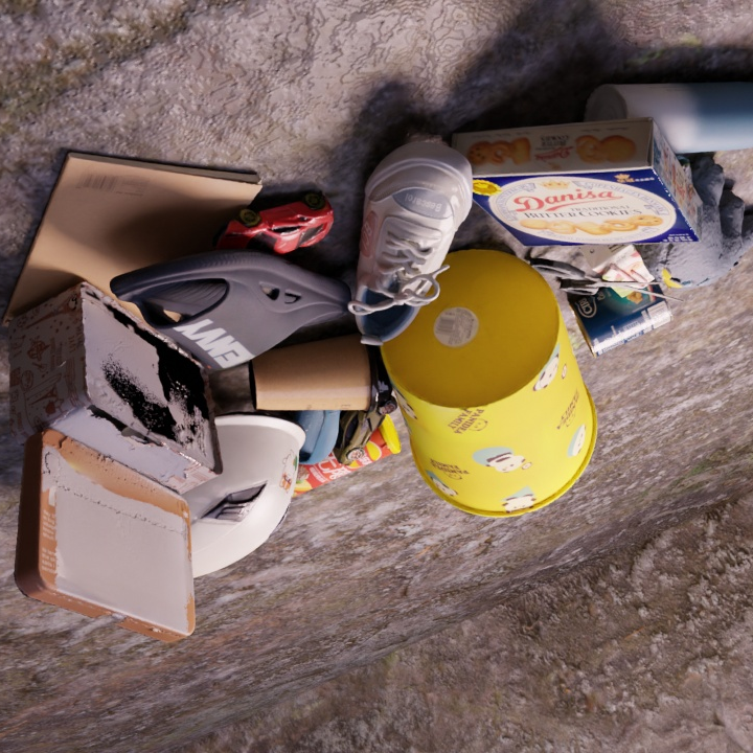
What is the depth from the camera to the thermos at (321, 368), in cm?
102.9
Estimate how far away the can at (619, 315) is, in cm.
119.7
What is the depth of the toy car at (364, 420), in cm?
114.1
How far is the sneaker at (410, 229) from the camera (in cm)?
84.8
